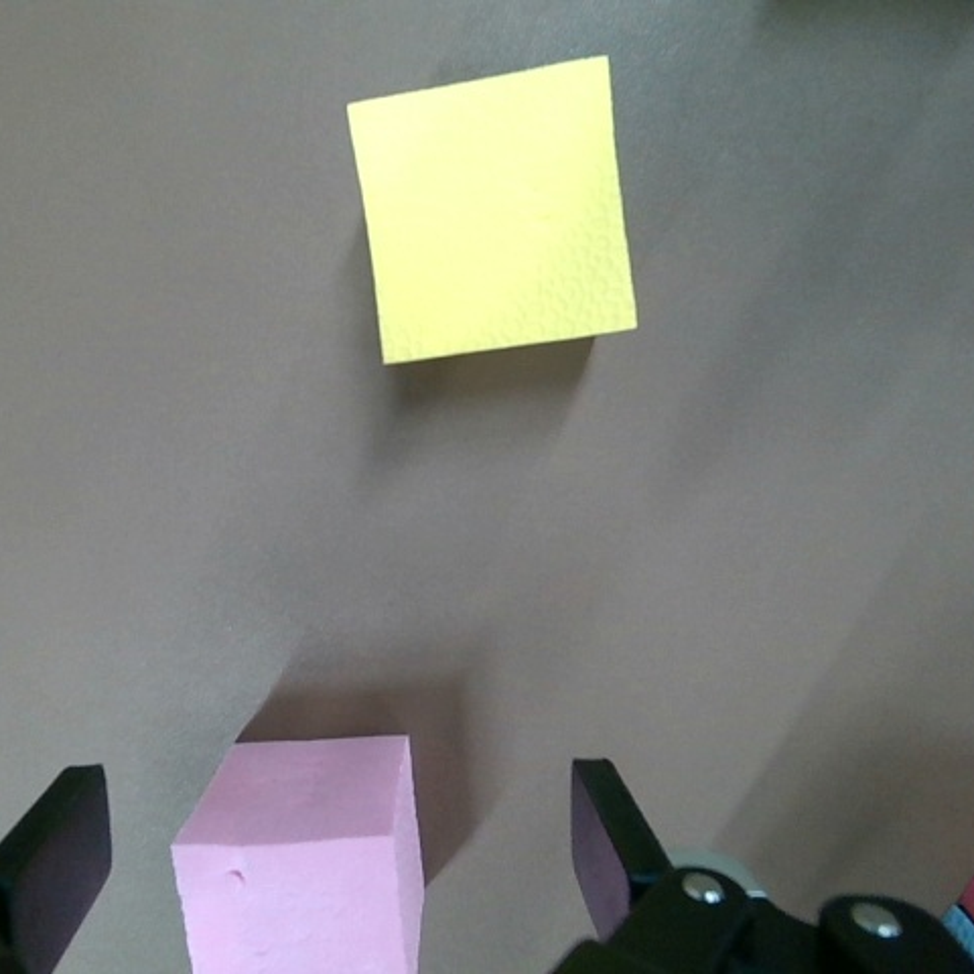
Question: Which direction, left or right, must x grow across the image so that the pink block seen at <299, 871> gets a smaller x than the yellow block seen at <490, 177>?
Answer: right

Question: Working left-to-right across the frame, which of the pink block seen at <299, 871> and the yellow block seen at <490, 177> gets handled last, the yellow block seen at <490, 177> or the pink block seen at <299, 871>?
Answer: the yellow block

